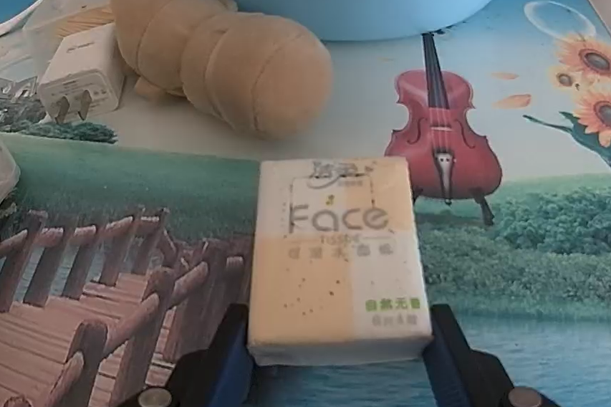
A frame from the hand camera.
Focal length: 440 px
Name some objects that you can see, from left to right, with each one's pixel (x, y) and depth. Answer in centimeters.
- white small box: [85, 74], 16.5 cm
- white small box: [337, 277], 11.0 cm

